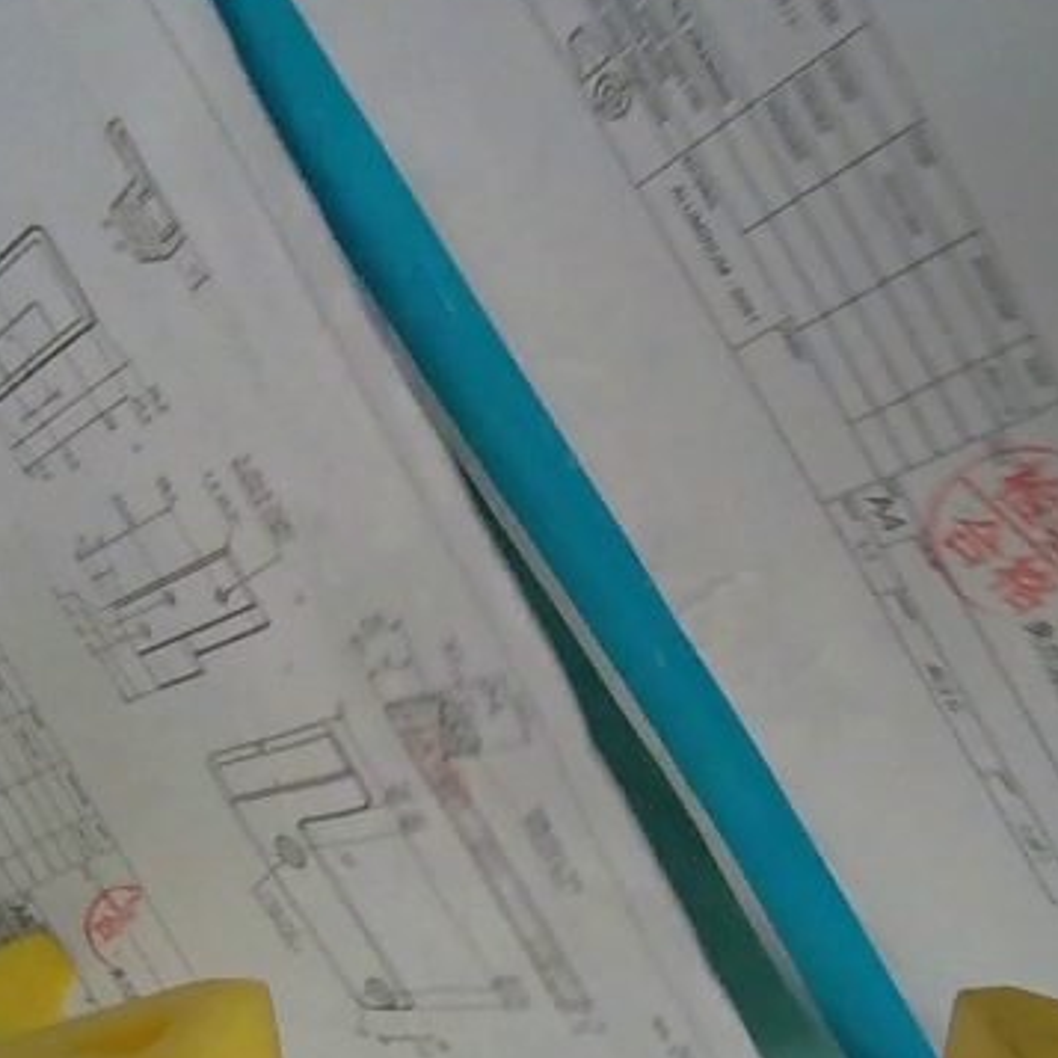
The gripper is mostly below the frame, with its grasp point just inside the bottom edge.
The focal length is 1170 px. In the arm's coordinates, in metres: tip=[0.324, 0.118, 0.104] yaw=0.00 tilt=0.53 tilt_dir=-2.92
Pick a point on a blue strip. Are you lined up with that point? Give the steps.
Blue strip: pixel (374, 211)
Going straight down, the gripper lands at: (935, 559)
Offset right in the image: about -0.091 m
Offset up in the image: about 0.035 m
Image right, in the arm's axes = (cos(yaw), sin(yaw)) = (cos(0.00), sin(0.00)) = (1.000, 0.000)
Image up, in the arm's axes = (-sin(yaw), cos(yaw)) = (0.000, 1.000)
Move = offset right * image right + offset up * image up = -0.091 * (1.000, 0.000) + 0.035 * (0.000, 1.000) = (-0.091, 0.035) m
Goal = tip + move = (0.324, 0.118) + (-0.091, 0.035) = (0.233, 0.153) m
Length of the move = sqrt((-0.091)^2 + 0.035^2) = 0.097 m
Lined up (within 0.02 m)? 0.097 >= 0.02, so no
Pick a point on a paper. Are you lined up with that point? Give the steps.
Paper: pixel (45, 425)
Going straight down, the gripper lands at: (935, 559)
Offset right in the image: about -0.180 m
Offset up in the image: about -0.018 m, ignoring height (the point only appears above the landing spot because of the viewpoint)
Image right, in the arm's axes = (cos(yaw), sin(yaw)) = (cos(0.00), sin(0.00)) = (1.000, 0.000)
Image up, in the arm's axes = (-sin(yaw), cos(yaw)) = (0.000, 1.000)
Move = offset right * image right + offset up * image up = -0.180 * (1.000, 0.000) + (-0.018) * (0.000, 1.000) = (-0.180, -0.018) m
Goal = tip + move = (0.324, 0.118) + (-0.180, -0.018) = (0.144, 0.100) m
Length of the move = sqrt((-0.180)^2 + (-0.018)^2) = 0.181 m
Lined up (within 0.02 m)? 0.181 >= 0.02, so no
